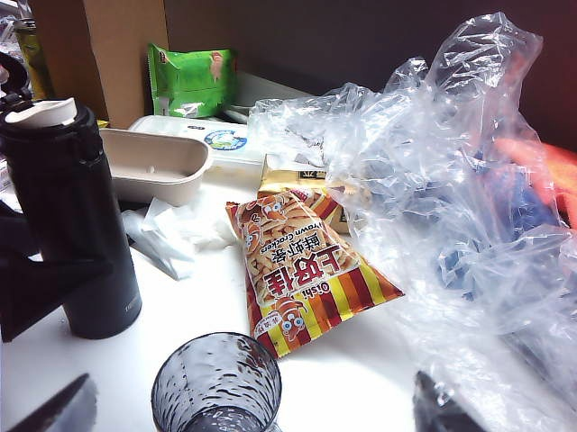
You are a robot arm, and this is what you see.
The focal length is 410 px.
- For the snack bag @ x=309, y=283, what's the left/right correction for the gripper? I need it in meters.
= right by 0.019
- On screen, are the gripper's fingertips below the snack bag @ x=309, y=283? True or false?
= true
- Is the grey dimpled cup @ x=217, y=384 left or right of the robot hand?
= left
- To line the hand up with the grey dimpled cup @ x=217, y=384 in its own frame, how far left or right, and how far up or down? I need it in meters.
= left by 0.050 and down by 0.186
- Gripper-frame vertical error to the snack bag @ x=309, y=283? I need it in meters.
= down by 0.170
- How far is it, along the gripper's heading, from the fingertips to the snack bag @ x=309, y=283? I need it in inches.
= 9.0
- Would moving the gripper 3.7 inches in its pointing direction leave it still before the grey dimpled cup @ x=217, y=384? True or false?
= true
